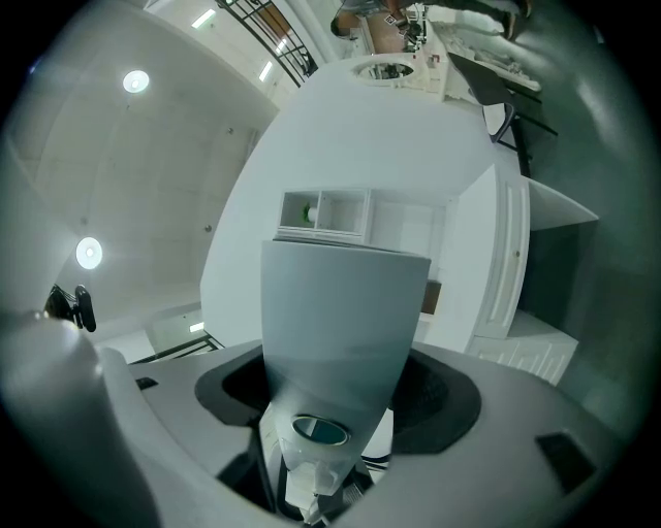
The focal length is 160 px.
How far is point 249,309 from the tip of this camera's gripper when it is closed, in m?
1.835

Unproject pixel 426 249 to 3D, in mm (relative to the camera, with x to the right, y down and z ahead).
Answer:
(635, -97, 952)

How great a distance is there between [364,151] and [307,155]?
541mm

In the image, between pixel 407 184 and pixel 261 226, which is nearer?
pixel 407 184

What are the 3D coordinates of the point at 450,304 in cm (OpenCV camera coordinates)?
(58.0, 20.1, 63.7)

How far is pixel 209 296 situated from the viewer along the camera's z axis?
6.461ft

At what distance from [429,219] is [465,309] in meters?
0.670

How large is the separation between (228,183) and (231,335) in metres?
4.076

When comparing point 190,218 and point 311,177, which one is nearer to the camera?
point 311,177

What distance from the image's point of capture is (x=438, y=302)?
80.9cm

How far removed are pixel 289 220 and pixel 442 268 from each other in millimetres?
1119

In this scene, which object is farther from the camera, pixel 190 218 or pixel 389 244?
pixel 190 218

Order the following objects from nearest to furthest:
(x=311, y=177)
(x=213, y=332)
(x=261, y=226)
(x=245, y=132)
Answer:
(x=311, y=177), (x=261, y=226), (x=213, y=332), (x=245, y=132)

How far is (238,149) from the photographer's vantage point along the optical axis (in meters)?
3.599

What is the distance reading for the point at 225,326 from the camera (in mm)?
1838

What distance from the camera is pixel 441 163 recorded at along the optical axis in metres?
0.839

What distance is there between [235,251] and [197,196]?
3.004 m

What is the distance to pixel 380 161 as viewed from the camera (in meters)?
1.021

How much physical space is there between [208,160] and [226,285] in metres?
3.715

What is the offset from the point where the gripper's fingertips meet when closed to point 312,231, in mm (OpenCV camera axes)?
(-117, -261, 891)

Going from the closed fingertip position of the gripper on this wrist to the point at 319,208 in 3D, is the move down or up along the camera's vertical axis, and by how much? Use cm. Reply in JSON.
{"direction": "up", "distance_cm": 40.9}

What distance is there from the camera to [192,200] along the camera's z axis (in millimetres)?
2915

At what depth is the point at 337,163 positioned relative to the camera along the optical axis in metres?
1.165

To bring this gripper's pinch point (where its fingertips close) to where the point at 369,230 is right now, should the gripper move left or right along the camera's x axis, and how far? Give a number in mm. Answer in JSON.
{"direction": "right", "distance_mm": 255}

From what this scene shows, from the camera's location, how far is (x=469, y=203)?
56.0 cm

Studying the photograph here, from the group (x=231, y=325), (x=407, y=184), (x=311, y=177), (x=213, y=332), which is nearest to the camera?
(x=407, y=184)

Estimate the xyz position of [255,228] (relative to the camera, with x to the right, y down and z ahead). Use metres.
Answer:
(-0.800, -0.371, 1.532)
